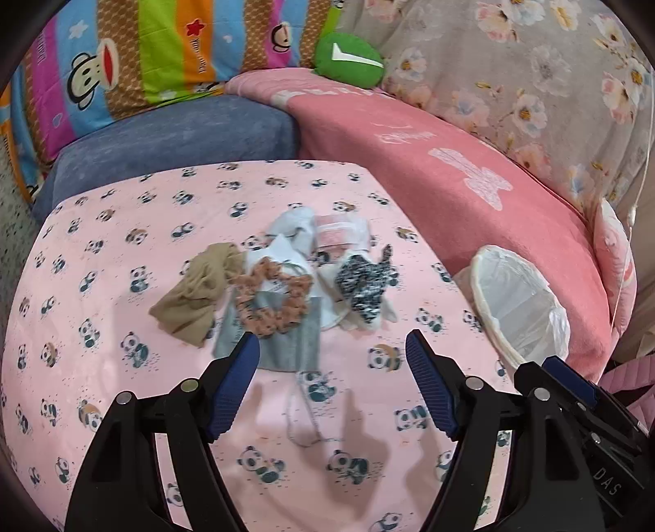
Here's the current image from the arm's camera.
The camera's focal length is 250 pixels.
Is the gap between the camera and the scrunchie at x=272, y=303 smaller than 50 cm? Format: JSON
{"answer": true}
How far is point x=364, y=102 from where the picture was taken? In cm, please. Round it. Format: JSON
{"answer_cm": 70}
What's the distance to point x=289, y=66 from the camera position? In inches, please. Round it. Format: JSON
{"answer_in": 33}
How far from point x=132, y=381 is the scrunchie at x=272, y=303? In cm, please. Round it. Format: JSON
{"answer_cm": 16}
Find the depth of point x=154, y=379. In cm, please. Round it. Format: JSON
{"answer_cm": 16}
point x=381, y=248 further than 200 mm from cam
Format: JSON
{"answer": true}
